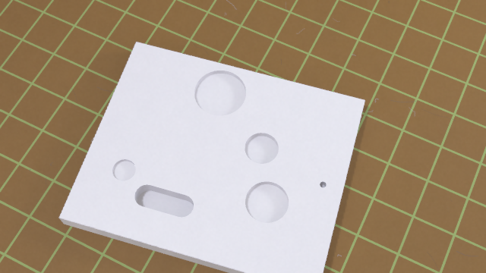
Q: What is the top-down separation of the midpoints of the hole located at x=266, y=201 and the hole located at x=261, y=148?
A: 5 centimeters
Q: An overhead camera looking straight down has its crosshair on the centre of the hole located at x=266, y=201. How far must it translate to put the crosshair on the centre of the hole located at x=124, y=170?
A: 12 centimeters
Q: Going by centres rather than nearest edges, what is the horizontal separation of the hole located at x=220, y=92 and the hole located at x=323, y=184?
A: 13 centimeters
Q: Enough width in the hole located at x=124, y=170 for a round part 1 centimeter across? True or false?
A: true
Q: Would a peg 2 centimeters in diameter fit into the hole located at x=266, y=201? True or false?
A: true
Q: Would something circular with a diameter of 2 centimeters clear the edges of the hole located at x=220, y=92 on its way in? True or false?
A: true
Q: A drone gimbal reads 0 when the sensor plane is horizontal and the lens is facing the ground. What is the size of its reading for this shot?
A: 25°
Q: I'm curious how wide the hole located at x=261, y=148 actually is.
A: 3 centimeters
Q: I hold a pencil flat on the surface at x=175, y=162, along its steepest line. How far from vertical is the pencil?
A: 90°
